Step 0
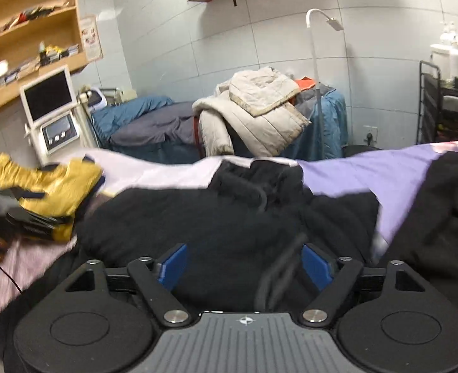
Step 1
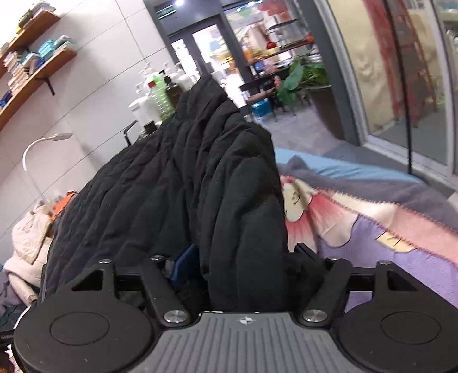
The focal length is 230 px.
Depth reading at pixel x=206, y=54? 3.688 metres from the camera.
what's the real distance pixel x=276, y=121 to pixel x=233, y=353 Roughly 3.152 metres in a straight line.
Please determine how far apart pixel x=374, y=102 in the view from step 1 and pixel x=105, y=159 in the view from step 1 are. Approximately 1.806 metres.
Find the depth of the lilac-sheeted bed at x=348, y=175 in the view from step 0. 0.438 metres or so.
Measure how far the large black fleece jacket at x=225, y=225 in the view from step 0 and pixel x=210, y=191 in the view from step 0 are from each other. That's roughly 0.084 metres.
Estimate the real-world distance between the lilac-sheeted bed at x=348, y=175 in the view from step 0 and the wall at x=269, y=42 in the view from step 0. The distance is about 1.215 metres.
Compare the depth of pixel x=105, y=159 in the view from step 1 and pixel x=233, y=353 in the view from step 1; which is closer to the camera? That's pixel x=233, y=353 in the view from step 1.
